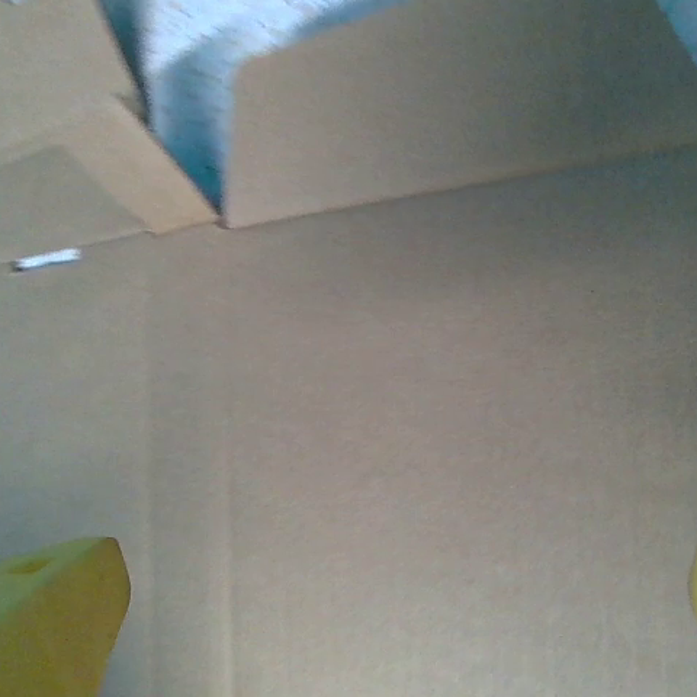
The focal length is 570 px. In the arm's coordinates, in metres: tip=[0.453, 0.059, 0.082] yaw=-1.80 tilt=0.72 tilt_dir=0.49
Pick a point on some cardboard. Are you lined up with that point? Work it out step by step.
Cardboard: pixel (37, 204)
Going straight down, the gripper lands at: (531, 498)
Error right in the picture ~ -0.242 m
Error up in the picture ~ 0.122 m
Picture right, in the arm's axes = (cos(yaw), sin(yaw)) = (cos(-1.80), sin(-1.80)) = (-0.227, -0.974)
Picture up, in the arm's axes = (-sin(yaw), cos(yaw)) = (0.974, -0.227)
Move = error right * picture right + error up * picture up = -0.242 * (-0.227, -0.974) + 0.122 * (0.974, -0.227) = (0.174, 0.208) m
Goal = tip + move = (0.453, 0.059) + (0.174, 0.208) = (0.627, 0.267) m
Length of the move = sqrt(0.174**2 + 0.208**2) = 0.271 m
Lined up (within 0.02 m)? 0.271 >= 0.02, so no
